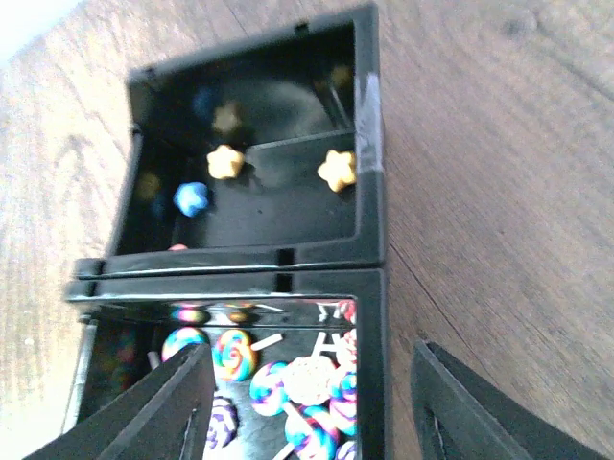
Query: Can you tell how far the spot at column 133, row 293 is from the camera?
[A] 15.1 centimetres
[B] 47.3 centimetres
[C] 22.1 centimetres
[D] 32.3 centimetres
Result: A
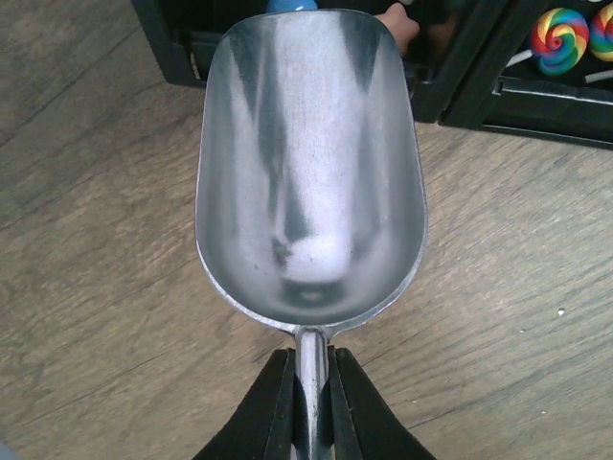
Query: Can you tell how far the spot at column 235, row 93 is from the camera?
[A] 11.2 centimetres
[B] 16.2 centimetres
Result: A
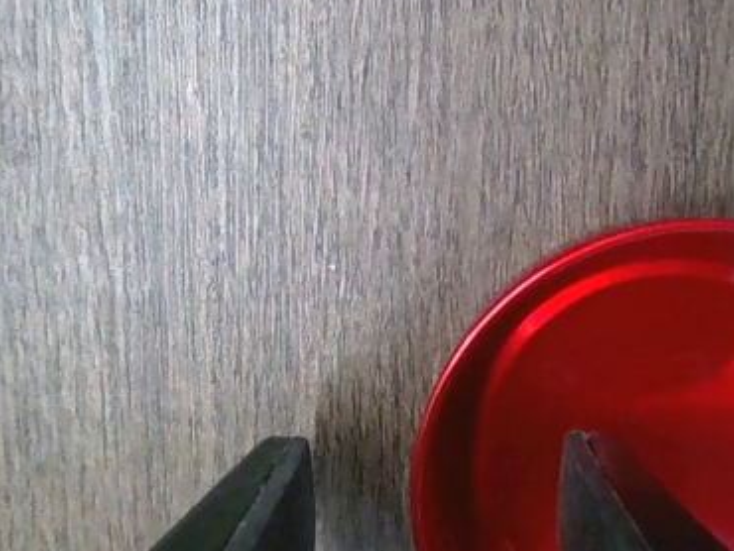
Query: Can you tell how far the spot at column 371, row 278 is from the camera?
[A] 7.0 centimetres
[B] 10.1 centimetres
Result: B
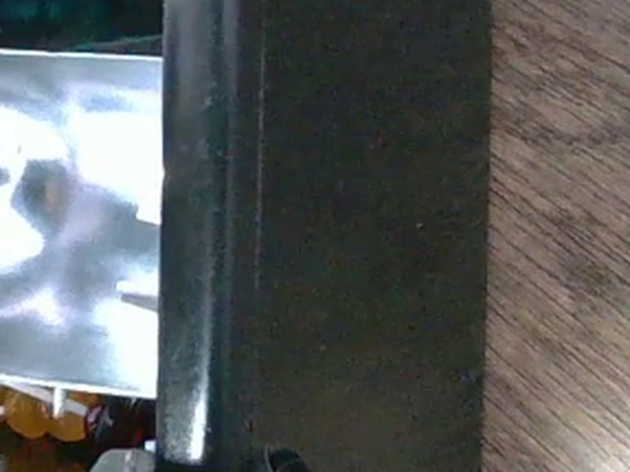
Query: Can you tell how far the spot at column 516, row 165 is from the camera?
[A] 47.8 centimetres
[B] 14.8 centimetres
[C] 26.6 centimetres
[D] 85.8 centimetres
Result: B
